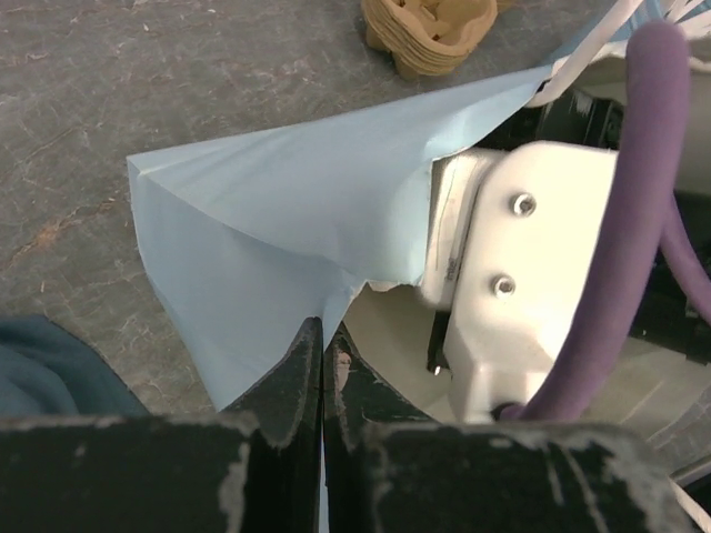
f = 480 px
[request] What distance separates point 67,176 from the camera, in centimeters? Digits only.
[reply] 34
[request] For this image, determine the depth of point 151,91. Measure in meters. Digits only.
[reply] 0.38
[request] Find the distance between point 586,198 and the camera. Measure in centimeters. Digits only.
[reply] 11
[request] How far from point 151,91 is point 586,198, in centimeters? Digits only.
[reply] 37
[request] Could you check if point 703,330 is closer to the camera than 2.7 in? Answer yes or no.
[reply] No.
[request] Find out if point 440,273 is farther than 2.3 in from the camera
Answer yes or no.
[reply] Yes.
